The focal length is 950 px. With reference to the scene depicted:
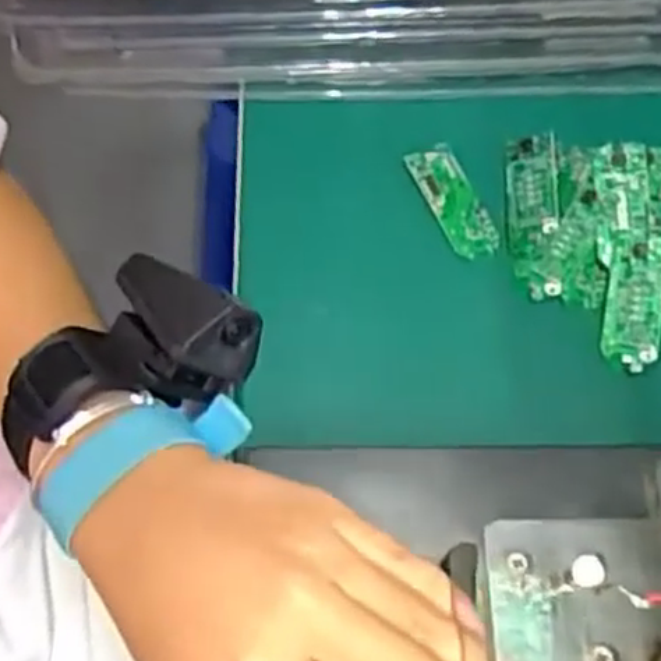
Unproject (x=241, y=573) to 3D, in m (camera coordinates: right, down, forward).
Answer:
(-0.026, 0.070, 0.281)

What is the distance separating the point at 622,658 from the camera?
25.7 cm

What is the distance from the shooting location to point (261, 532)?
0.952 ft

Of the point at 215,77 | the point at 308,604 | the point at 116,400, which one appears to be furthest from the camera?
the point at 215,77

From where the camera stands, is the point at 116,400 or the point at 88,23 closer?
the point at 116,400

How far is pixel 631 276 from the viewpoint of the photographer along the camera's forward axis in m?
0.415

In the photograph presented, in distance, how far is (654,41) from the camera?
439mm

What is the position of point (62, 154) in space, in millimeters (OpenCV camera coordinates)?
(-219, -144, 755)

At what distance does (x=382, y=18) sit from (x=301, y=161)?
0.269ft

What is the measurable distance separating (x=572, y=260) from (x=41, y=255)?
9.01 inches

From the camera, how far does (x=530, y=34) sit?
431mm

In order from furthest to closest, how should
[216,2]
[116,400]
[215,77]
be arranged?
[215,77] > [216,2] > [116,400]

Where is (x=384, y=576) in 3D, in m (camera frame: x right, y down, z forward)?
(0.016, 0.074, 0.295)

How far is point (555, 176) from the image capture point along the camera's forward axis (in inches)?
16.99

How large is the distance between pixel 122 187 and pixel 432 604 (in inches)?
21.64

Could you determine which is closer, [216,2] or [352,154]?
[216,2]

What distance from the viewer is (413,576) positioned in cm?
29.9

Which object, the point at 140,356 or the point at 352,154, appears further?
the point at 352,154

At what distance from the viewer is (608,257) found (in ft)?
1.378

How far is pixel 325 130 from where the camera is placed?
45.9 cm

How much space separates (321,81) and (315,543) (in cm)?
24.8

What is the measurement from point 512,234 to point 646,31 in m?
0.115

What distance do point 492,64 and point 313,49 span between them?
88 millimetres
